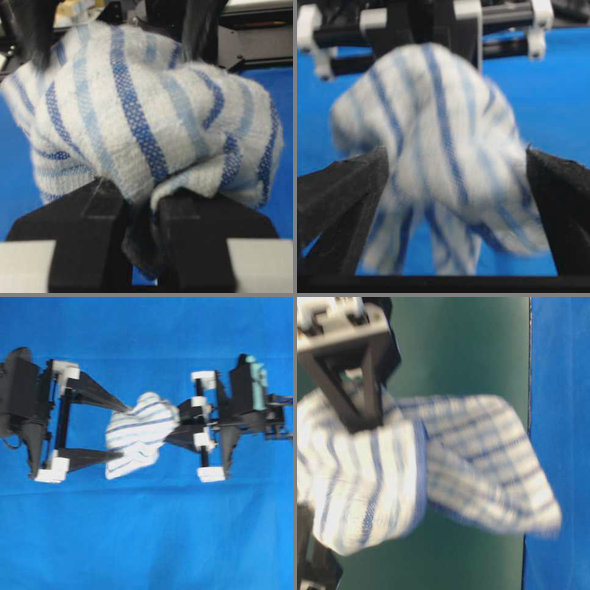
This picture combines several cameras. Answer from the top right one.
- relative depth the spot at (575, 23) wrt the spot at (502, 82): 118 mm
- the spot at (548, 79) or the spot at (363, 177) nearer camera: the spot at (363, 177)
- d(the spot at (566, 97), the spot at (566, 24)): 196 mm
